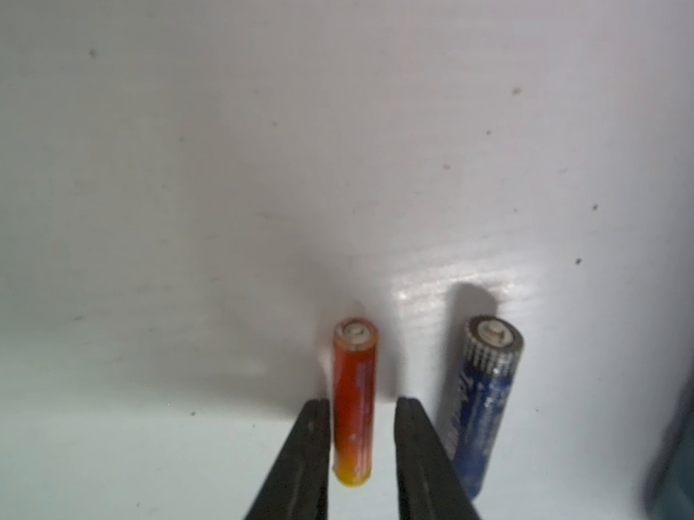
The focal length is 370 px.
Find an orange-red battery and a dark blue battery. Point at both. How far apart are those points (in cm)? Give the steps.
Orange-red battery: at (355, 397), depth ≈ 8.6 cm
Dark blue battery: at (484, 397), depth ≈ 8.7 cm
Gap across the image ≈ 3.0 cm
Depth gap = 8.7 − 8.6 = 0.1 cm
Distance = √(gap across the image² + depth gap²) = √(3.0² + 0.1²) = 3.0 cm
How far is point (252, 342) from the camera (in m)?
0.088
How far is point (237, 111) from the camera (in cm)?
6.8
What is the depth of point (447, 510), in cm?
6.1
